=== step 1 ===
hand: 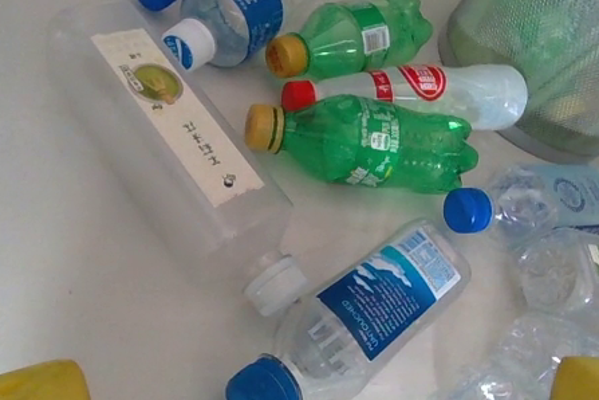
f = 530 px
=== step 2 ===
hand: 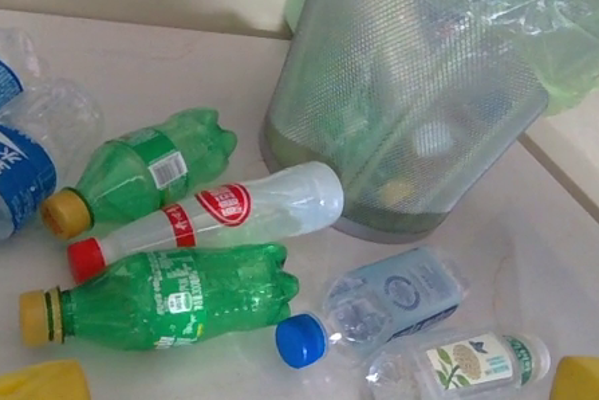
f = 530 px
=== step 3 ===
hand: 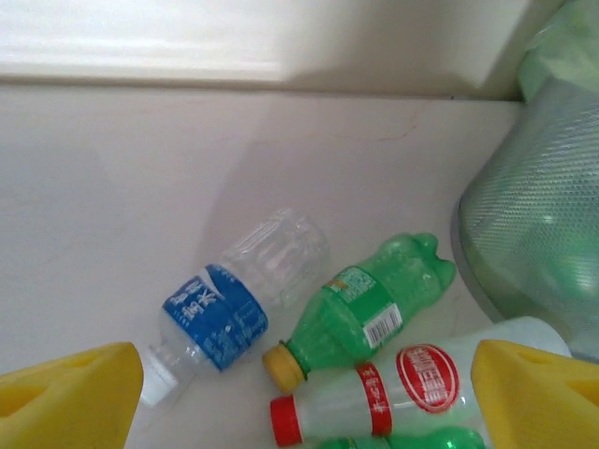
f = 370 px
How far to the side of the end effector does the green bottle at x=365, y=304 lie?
4.1 cm right
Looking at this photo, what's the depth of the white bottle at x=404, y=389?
23.4 cm
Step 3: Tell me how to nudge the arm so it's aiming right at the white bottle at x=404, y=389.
6.4 cm right, then 12.5 cm down
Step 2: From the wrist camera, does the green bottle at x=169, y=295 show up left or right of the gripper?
Left
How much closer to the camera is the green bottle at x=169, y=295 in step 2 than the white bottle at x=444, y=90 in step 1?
10.7 cm
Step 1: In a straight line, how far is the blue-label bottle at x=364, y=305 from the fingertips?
17.2 cm
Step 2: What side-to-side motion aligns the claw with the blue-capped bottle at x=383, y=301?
4.7 cm right
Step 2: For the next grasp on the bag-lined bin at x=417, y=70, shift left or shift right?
Right
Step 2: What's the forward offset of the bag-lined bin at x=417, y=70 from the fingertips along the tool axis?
30.2 cm
